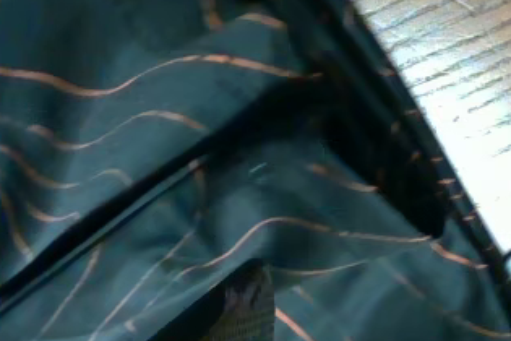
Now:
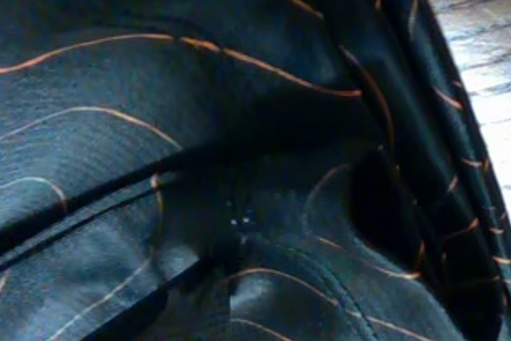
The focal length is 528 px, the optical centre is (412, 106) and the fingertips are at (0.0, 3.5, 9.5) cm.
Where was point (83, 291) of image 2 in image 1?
[151, 253]
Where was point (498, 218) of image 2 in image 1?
[435, 149]
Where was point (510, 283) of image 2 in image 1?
[455, 199]
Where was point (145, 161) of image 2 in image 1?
[184, 148]
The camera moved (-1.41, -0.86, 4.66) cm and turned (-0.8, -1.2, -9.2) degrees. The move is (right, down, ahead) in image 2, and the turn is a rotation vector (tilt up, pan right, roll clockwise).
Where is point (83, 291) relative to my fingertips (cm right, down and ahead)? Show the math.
Same point in image 1: (151, 253)
Lens distortion: small
Without the rotation = (151, 253) rotated by (0.8, 1.2, 9.2) degrees = (146, 202)
Parallax in y = 202 − 291 = -89 px
Pixels from centre = 202 − 106 = 96 px
Depth = (focal length × move down − pixels from centre × move ahead) / parallax = (528 × (-0.86) − 96 × 4.66) / (-89) = (-454.08 − 447.36) / (-89) = -901.44 / (-89) = 10.1 cm
Right of the camera = (x − centre x) × depth / focal length = (83 − 412) × 10.1 / 528 = -6.3 cm
Down from the camera = (y − centre y) × depth / focal length = (291 − 106) × 10.1 / 528 = 3.5 cm
From the fingertips = (right, down, depth) − fingertips = (-6.3, 3.5, 10.1) − (0.0, 3.5, 9.5) = (-6.3, 0.0, 0.6) cm
Between the fingers? no
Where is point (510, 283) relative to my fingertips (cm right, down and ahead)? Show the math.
Same point in image 1: (455, 199)
Lens distortion: small
Without the rotation = (455, 199) rotated by (0.8, 1.2, 9.2) degrees = (451, 198)
Parallax in y = 198 − 283 = -85 px
Pixels from centre = 198 − 106 = 92 px
Depth = (focal length × move down − pixels from centre × move ahead) / parallax = (528 × (-0.86) − 92 × 4.66) / (-85) = (-454.08 − 428.72) / (-85) = -882.8 / (-85) = 10.4 cm
Right of the camera = (x − centre x) × depth / focal length = (510 − 412) × 10.4 / 528 = 1.9 cm
Down from the camera = (y − centre y) × depth / focal length = (283 − 106) × 10.4 / 528 = 3.5 cm
From the fingertips = (right, down, depth) − fingertips = (1.9, 3.5, 10.4) − (0.0, 3.5, 9.5) = (1.9, 0.0, 0.9) cm
Between the fingers? maybe
